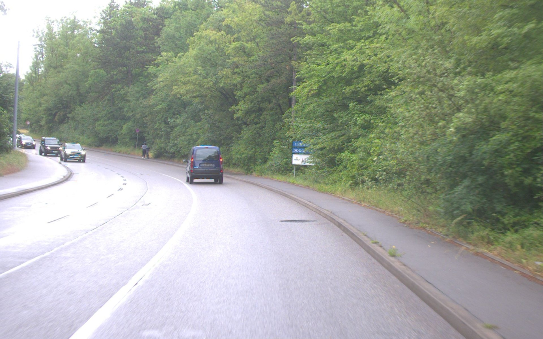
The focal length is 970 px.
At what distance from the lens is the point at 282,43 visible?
168ft

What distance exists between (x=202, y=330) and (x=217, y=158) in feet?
123

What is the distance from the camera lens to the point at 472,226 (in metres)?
16.1

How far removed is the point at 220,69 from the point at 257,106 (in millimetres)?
6854

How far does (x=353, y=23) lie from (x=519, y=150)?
26.7 meters

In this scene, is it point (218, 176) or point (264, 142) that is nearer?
point (218, 176)

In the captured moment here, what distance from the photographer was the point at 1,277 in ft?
38.8

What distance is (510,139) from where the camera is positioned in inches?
570

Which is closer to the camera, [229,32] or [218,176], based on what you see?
[218,176]

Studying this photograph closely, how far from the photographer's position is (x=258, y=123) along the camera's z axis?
62.2 meters

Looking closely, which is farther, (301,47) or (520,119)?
(301,47)

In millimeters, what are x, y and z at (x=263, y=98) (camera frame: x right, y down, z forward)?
(-358, -3961, 57144)

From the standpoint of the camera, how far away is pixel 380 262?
1367 centimetres

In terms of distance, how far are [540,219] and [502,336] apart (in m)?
7.27

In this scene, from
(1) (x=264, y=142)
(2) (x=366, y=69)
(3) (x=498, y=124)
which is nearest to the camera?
(3) (x=498, y=124)

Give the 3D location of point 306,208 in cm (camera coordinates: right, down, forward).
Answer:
(102, 115, 2660)

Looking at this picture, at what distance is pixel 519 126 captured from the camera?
14.7 meters

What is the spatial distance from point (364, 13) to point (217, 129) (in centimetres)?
3441

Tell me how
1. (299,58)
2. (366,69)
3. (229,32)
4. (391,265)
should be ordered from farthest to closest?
(229,32)
(299,58)
(366,69)
(391,265)

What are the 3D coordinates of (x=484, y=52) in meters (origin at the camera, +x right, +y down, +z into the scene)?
(4.69, -2.46, 21.14)

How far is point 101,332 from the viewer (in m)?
8.18

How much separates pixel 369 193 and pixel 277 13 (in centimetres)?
3309

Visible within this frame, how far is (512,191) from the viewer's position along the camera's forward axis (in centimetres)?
1517
